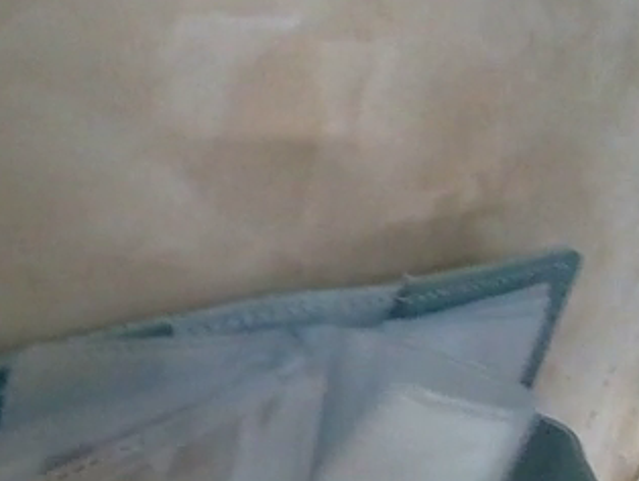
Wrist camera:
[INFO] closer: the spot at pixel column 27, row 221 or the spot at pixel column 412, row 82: the spot at pixel column 27, row 221
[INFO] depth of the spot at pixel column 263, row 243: 4.5 inches
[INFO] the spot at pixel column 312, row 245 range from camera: 4.8 inches
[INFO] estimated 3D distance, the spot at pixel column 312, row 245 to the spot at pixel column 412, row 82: 1.2 inches
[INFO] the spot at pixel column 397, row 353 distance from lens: 5.1 inches
